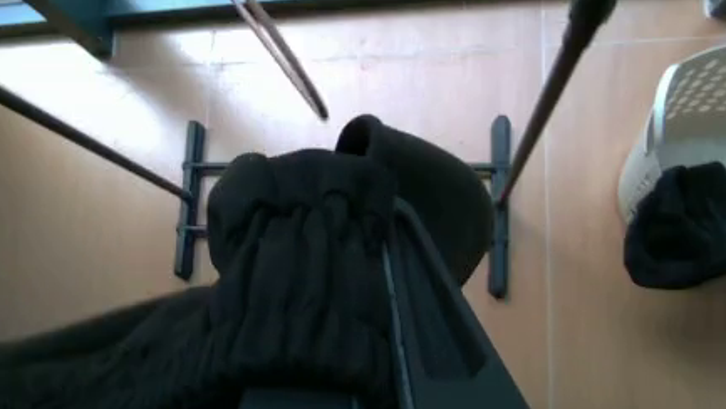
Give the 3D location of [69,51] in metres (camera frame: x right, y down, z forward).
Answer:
(-0.844, -0.443, 1.511)

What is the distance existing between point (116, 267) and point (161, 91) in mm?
486

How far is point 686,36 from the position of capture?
1.282m

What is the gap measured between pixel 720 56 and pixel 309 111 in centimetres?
83.1

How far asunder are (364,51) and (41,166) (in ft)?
3.090

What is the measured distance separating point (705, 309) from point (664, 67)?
52.9cm

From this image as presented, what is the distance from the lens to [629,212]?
1.114 meters

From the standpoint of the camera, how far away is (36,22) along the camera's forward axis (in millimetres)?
1494

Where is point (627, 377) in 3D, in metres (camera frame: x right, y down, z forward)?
(0.540, 0.357, 1.143)

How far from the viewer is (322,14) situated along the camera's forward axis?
1416mm

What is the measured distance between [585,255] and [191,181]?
3.070 feet

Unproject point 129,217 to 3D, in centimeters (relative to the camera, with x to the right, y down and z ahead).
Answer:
(-61.1, 3.3, 137.5)

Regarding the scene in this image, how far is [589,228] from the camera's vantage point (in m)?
1.216

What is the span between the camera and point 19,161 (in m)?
1.458

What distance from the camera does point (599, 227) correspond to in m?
1.214

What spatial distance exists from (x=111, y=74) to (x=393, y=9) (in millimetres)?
787

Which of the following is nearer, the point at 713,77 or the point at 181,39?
the point at 713,77

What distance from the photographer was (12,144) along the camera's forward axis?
1.472m

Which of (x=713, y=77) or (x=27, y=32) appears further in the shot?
(x=27, y=32)

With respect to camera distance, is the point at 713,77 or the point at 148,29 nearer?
the point at 713,77

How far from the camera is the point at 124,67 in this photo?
4.829ft
